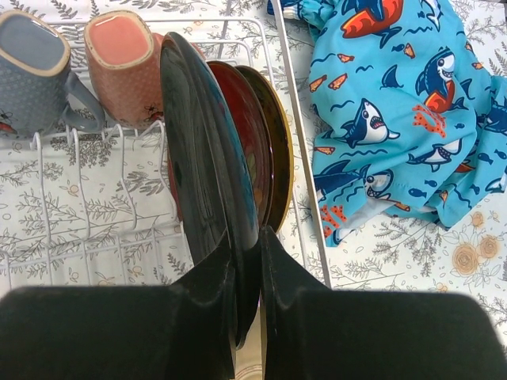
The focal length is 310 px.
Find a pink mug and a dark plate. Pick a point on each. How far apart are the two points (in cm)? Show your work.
Pink mug: at (122, 47), depth: about 21.3 cm
Dark plate: at (242, 100), depth: about 20.8 cm
Difference in the image plane: about 9.2 cm
Depth difference = 21.3 - 20.8 = 0.5 cm
Straight-line distance = sqrt(difference in the image plane^2 + depth difference^2) = sqrt(9.2^2 + 0.5^2) = 9.2 cm
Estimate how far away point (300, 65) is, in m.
0.367
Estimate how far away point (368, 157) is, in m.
0.335
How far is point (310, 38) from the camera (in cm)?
37.4
